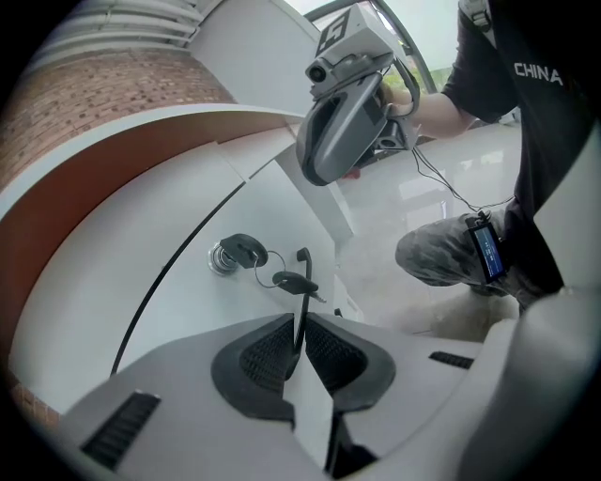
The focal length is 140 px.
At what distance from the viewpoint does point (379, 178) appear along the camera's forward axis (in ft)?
3.923

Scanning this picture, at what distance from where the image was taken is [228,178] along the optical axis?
0.626ft

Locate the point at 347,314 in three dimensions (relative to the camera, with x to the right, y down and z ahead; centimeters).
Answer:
(15.6, 24.0, 42.8)

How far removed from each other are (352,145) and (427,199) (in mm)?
1038

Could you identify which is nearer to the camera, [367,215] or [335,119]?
[335,119]

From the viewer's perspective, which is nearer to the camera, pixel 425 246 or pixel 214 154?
pixel 214 154

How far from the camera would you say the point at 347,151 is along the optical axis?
8.9cm

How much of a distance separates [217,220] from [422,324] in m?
0.677

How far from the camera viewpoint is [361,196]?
3.782ft

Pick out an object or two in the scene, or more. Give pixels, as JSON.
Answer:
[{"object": "key", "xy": [238, 253]}]

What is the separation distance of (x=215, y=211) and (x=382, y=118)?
7.69 inches

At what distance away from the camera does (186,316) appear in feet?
0.314

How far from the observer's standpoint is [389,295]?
53.0cm

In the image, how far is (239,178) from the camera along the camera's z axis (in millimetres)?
210

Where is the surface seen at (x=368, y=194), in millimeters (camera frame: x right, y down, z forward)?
(576, -396, 1110)

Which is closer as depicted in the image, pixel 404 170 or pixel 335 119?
pixel 335 119

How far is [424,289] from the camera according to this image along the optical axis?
45.5 centimetres

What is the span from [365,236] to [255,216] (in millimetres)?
785
